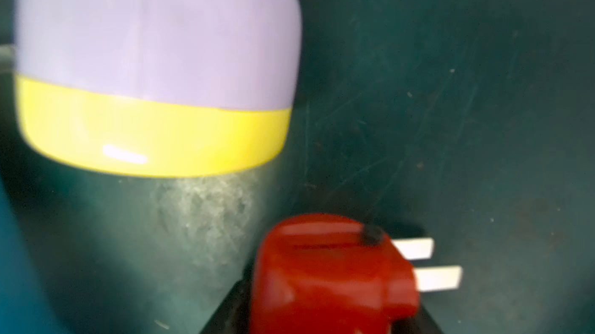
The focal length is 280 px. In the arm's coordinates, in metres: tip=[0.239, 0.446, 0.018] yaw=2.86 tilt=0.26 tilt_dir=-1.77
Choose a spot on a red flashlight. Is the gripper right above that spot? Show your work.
Red flashlight: at (321, 304)
Spot straight below the gripper: (316, 297)
Gap right in the image ~ 0.001 m
Gap up in the image ~ 0.020 m (measured parallel to the ground, though from here the point appears below the landing spot)
Image right, in the arm's axes = (cos(yaw), sin(yaw)) = (cos(2.86), sin(2.86)) = (-0.961, 0.278)
Image up, in the arm's axes = (-sin(yaw), cos(yaw)) = (-0.278, -0.961)
Move = gap right * image right + gap up * image up = 0.001 * (-0.961, 0.278) + 0.020 * (-0.278, -0.961) = (-0.007, -0.019) m
New position = tip + move = (0.239, 0.446) + (-0.007, -0.019) = (0.232, 0.427) m
Length of the move = sqrt((-0.007)**2 + (-0.019)**2) = 0.02025 m
Lined up (within 0.02 m)? 0.02025 >= 0.02, so no
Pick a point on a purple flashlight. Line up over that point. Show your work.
Purple flashlight: at (154, 19)
Spot straight below the gripper: (316, 297)
Gap right in the image ~ -0.024 m
Gap up in the image ~ 0.076 m
Image right, in the arm's axes = (cos(yaw), sin(yaw)) = (cos(2.86), sin(2.86)) = (-0.961, 0.278)
Image up, in the arm's axes = (-sin(yaw), cos(yaw)) = (-0.278, -0.961)
Move = gap right * image right + gap up * image up = -0.024 * (-0.961, 0.278) + 0.076 * (-0.278, -0.961) = (0.002, -0.080) m
New position = tip + move = (0.239, 0.446) + (0.002, -0.080) = (0.241, 0.366) m
Length of the move = sqrt(0.002**2 + (-0.080)**2) = 0.080 m
Lined up before the move (within 0.02 m)? 0.080 >= 0.02, so no
